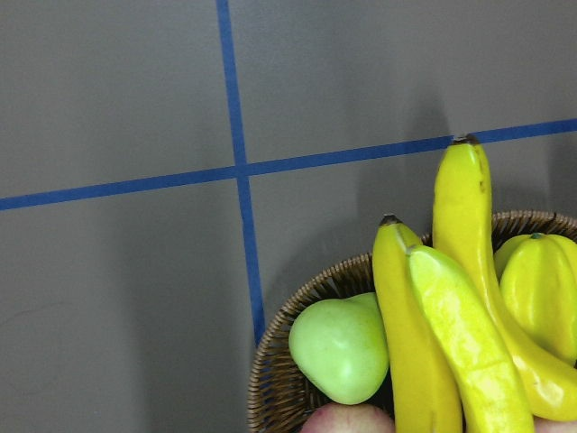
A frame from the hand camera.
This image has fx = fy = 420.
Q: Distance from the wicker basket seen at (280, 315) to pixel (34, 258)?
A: About 0.219m
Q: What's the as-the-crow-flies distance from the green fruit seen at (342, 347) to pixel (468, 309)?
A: About 0.081m
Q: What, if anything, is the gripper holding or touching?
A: No gripper is visible in the photo, and nothing is seen being held.
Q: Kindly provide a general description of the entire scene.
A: A woven basket holding several pieces of fruit, including bananas and a rounded green fruit, occupies the lower right of the view. It rests on a plain grey surface marked with crossing blue lines. Soft shadows fall across the surface around the basket.
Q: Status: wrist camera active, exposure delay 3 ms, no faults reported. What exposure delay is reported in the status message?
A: 3 ms
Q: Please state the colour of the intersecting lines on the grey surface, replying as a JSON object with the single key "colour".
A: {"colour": "blue"}
